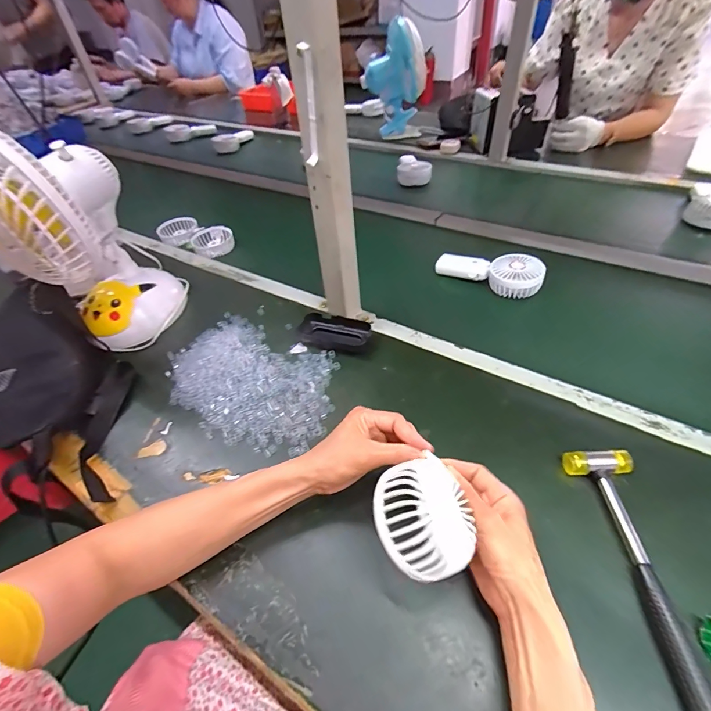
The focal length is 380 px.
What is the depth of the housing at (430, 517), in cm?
32.4
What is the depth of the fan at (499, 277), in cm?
68.9
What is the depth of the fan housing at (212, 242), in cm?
85.3
